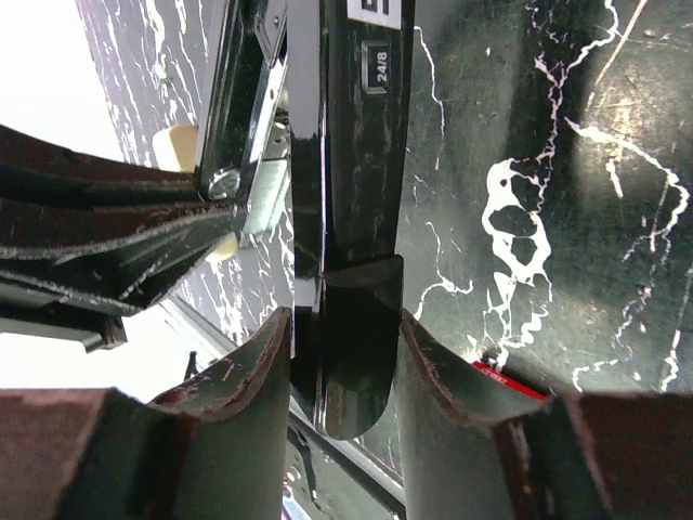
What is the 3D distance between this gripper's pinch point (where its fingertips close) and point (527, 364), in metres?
0.073

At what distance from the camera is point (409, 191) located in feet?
0.587

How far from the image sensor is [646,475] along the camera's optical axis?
30mm

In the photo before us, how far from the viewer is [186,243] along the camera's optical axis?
0.659ft

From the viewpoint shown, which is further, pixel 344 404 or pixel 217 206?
pixel 217 206

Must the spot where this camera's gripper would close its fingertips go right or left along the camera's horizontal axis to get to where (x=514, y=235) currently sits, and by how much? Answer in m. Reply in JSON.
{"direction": "right", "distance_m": 0.059}

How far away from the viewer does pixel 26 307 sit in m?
0.163

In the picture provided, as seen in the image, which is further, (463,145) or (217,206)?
(217,206)

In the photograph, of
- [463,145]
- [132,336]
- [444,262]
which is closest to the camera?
[463,145]

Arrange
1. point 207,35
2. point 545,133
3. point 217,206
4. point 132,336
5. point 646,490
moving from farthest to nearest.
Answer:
1. point 132,336
2. point 207,35
3. point 217,206
4. point 545,133
5. point 646,490

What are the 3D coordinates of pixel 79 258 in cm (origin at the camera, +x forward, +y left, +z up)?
(17.1, 11.0, 0.3)

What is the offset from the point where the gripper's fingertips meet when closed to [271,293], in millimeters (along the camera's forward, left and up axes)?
(173, 59, -2)

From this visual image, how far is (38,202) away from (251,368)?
13.6cm

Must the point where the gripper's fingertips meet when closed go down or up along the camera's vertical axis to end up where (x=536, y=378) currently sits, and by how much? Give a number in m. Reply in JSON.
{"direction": "down", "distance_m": 0.024}

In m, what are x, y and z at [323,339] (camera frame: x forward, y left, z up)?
(0.125, 0.008, -0.022)

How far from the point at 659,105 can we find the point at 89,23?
0.545 m

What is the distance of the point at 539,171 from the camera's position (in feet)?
0.438

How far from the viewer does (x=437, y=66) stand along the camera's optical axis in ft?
0.486

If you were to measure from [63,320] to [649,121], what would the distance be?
21.8 cm

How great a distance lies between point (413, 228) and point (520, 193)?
0.053 m

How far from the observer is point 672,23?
98mm

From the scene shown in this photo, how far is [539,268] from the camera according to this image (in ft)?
0.474

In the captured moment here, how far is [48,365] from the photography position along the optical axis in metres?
0.589

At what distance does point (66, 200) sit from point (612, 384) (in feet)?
0.705

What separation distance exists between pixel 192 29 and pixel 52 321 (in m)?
0.209

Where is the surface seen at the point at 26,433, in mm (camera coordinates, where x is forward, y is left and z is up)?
(32, 25, -13)

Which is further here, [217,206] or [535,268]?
[217,206]
